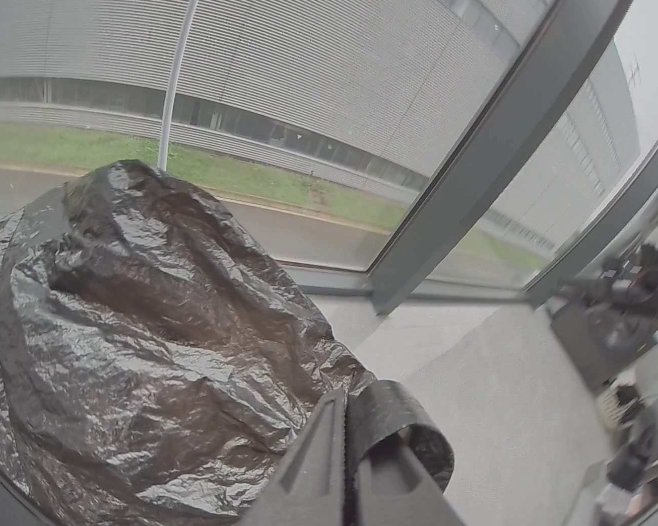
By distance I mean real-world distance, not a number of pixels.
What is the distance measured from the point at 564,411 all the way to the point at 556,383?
0.576 feet

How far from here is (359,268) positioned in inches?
34.89

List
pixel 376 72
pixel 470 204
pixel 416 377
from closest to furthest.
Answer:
pixel 376 72 < pixel 470 204 < pixel 416 377

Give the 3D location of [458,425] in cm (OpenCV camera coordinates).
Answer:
(40.9, 52.6, 70.3)

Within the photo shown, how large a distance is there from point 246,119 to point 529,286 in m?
1.90

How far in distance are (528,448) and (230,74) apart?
1.49 meters

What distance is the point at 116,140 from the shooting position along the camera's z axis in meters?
0.40

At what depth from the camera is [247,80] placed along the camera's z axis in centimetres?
40.8

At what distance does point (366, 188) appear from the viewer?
65.7 centimetres

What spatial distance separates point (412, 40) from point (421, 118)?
0.593 feet

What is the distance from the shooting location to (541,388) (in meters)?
1.01

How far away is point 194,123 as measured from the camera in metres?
0.44

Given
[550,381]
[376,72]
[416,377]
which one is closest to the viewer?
[376,72]

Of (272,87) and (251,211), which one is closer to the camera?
(272,87)

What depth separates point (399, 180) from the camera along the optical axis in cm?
66.7

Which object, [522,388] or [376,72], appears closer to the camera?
[376,72]

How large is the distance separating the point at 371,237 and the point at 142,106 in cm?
66.6

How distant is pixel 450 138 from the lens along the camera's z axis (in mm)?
604

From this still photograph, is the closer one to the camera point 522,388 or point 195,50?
point 195,50

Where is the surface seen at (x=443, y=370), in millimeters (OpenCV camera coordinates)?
(399, 382, 832)

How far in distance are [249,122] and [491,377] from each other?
1.20 m

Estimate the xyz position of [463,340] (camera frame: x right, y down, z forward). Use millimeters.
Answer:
(559, 325, 988)

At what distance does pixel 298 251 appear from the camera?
2.493 ft
